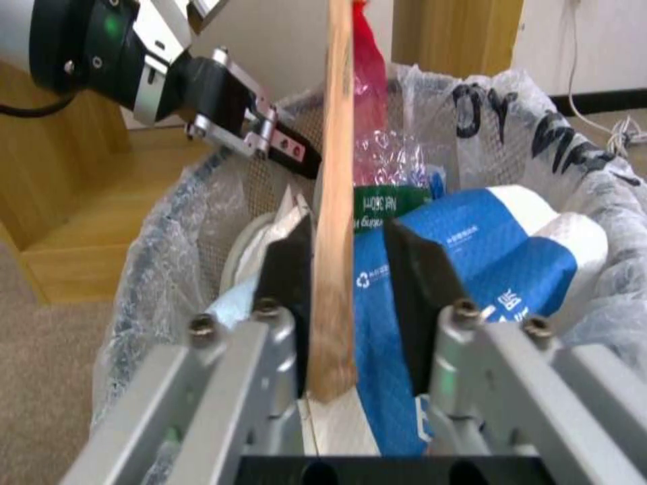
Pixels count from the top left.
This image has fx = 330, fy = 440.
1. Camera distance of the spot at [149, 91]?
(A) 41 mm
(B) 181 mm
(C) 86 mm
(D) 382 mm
B
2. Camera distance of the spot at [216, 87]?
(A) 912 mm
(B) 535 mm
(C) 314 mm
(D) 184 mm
D
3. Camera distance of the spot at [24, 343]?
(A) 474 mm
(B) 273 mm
A
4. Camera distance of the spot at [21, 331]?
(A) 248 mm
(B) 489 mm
B
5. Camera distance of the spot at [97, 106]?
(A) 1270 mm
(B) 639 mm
B
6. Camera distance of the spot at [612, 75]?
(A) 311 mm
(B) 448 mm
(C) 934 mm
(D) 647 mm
C
